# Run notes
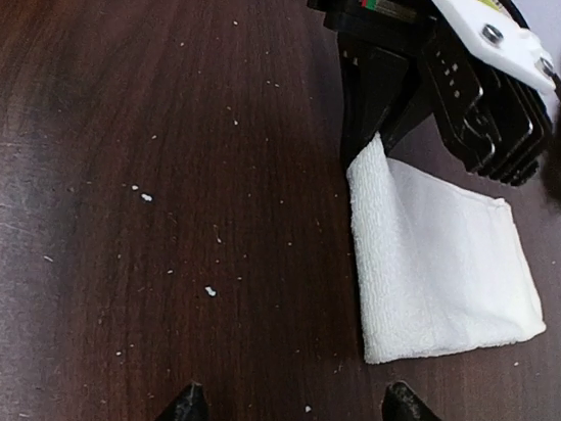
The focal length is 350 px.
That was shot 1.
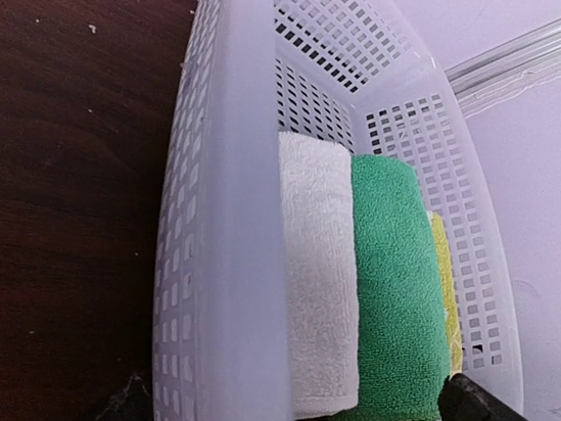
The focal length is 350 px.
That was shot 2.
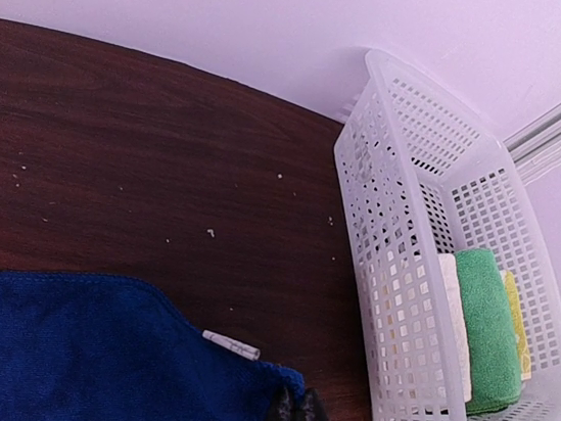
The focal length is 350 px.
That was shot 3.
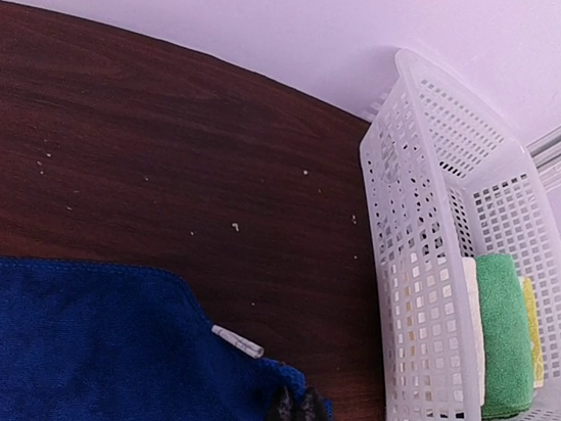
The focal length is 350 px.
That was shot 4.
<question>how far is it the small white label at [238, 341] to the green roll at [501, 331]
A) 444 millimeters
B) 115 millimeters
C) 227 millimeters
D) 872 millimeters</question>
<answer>C</answer>
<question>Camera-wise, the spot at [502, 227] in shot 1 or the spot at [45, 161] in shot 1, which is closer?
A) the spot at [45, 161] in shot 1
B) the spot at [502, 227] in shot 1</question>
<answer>A</answer>
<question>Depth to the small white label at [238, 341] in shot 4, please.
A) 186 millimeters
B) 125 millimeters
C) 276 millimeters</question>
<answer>A</answer>
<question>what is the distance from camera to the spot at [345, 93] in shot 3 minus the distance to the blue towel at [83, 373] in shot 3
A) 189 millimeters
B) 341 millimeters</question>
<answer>A</answer>
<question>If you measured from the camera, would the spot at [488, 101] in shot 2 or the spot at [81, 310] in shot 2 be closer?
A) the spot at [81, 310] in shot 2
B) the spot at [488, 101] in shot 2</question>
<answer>A</answer>
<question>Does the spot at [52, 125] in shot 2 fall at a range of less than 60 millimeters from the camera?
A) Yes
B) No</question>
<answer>B</answer>
